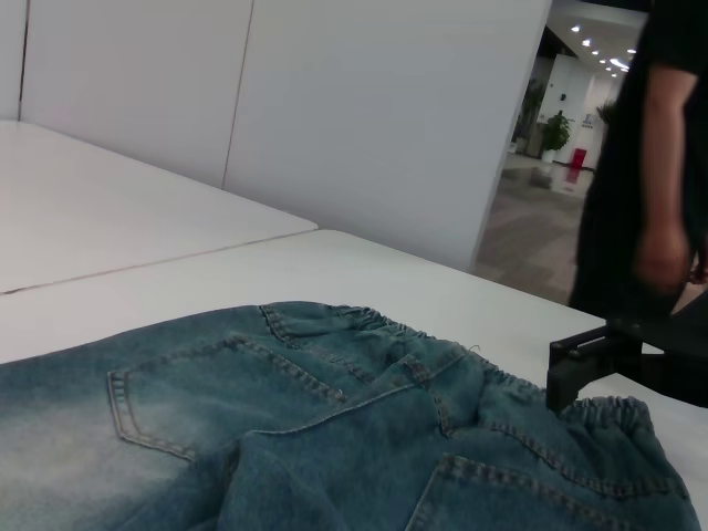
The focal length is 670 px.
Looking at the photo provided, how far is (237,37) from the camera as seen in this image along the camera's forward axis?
92.7 centimetres

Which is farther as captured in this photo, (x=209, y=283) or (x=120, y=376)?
(x=209, y=283)

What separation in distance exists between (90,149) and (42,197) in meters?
0.312

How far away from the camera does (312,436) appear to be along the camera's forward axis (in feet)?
1.058

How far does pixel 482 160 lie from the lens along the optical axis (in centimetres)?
83.4

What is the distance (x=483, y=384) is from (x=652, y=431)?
0.103 m

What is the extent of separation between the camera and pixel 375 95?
0.870 meters

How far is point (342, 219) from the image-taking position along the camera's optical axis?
91.2 cm

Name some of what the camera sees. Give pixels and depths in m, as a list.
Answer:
- waistband (365, 321): 0.517 m

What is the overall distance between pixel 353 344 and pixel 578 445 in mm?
162

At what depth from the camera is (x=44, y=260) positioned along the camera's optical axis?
21.48 inches

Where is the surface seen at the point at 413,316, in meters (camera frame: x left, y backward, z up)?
(-0.060, -0.605, -0.042)

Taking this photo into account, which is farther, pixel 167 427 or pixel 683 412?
pixel 683 412

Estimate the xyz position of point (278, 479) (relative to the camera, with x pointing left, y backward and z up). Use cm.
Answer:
(2.7, -26.7, -8.3)

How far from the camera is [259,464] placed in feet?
0.878

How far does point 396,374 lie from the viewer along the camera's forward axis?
0.406 m

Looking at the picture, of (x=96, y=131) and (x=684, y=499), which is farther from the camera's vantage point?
(x=96, y=131)

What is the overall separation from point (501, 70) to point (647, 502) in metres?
0.581
